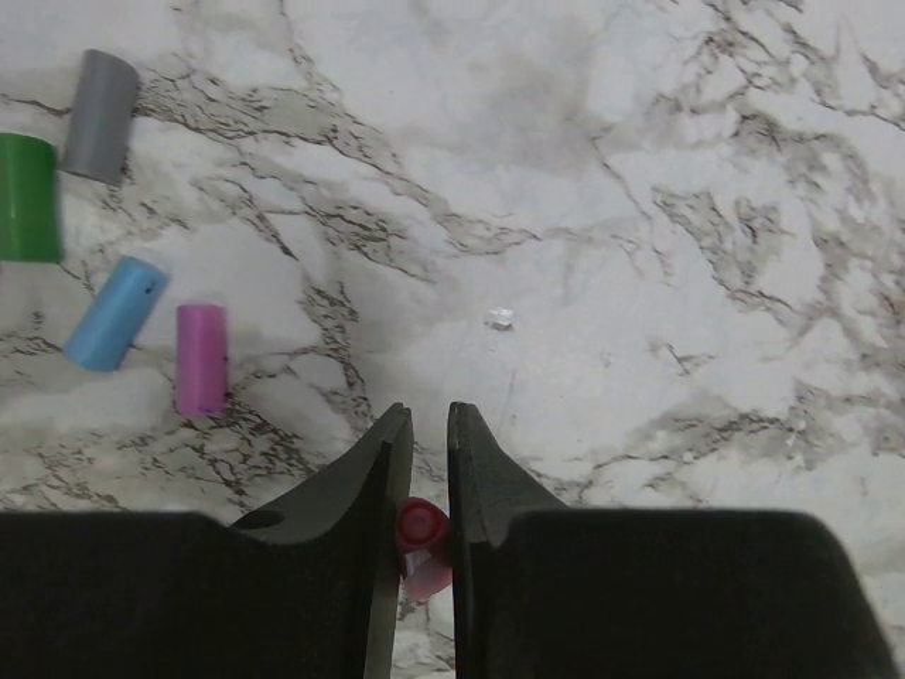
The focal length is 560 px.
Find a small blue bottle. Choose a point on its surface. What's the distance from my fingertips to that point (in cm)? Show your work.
Where the fingertips would meet: at (430, 416), depth: about 14.9 cm
Small blue bottle: at (105, 333), depth: about 14.3 cm
Forward = object depth - fingertip depth = 14.3 - 14.9 = -0.6 cm
Right of the fingertips: about -8.5 cm
Down from the fingertips: about -2.2 cm
Total distance = sqrt(forward^2 + right^2 + down^2) = sqrt((-0.6)^2 + (-8.5)^2 + (-2.2)^2) = 8.8 cm
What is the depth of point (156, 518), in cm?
3.4
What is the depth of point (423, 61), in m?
0.170
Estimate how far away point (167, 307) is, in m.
0.156
